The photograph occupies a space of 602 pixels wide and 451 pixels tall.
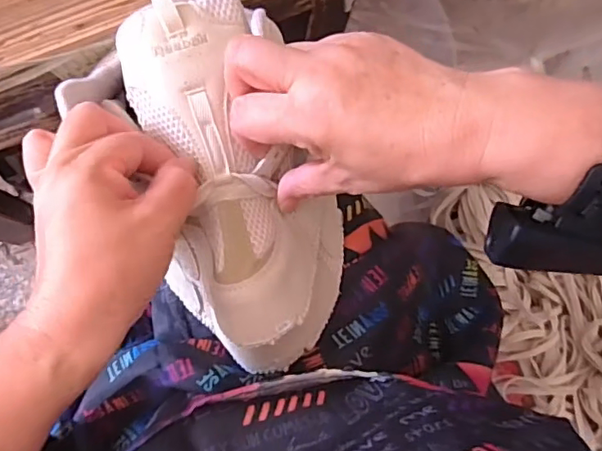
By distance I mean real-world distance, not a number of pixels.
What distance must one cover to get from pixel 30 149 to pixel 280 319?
16.8 centimetres

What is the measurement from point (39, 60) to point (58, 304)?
0.609 feet

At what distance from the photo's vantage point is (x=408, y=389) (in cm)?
30.2

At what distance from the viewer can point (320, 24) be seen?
0.47 metres

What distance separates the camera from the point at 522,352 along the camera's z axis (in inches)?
25.87

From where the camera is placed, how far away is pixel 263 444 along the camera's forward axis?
0.27 m

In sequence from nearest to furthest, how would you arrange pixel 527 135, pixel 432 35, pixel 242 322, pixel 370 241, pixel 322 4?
pixel 527 135 → pixel 242 322 → pixel 370 241 → pixel 322 4 → pixel 432 35

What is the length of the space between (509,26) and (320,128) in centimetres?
40.4

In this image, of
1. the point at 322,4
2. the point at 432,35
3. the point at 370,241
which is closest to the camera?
the point at 370,241

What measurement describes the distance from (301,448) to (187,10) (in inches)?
9.39

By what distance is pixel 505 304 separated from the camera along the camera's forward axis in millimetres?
656

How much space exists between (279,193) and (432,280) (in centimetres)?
17.5

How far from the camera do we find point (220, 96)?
1.022ft

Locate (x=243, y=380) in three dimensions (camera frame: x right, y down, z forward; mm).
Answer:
(-35, 94, 336)

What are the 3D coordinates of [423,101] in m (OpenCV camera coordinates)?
(0.058, -0.059, 0.261)

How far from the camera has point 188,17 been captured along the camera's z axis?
0.989 ft

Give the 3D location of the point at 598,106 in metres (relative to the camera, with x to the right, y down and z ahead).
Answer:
(0.133, -0.053, 0.250)

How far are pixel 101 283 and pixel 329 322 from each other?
16.2cm

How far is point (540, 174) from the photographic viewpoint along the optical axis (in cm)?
25.3

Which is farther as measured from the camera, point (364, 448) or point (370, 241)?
point (370, 241)

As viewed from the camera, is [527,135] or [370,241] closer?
[527,135]

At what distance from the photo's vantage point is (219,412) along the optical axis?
0.900ft

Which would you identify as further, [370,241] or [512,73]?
[370,241]
